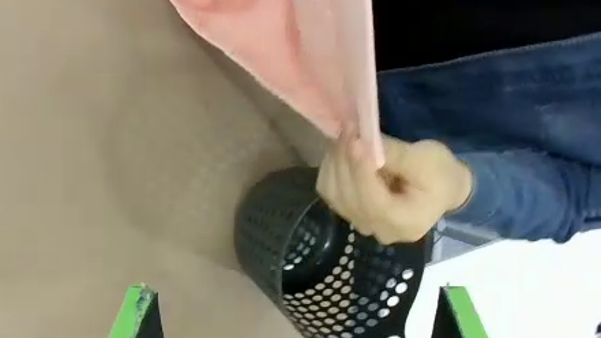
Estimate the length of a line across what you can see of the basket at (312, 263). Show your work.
Real size ~ 28.2 cm
Opposite edges: (236, 215), (410, 306)
Size in pixels = sqrt((410 - 236)**2 + (306 - 215)**2) = 196 px
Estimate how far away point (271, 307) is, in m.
0.789
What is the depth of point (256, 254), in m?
0.631
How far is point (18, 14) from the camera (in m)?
0.544
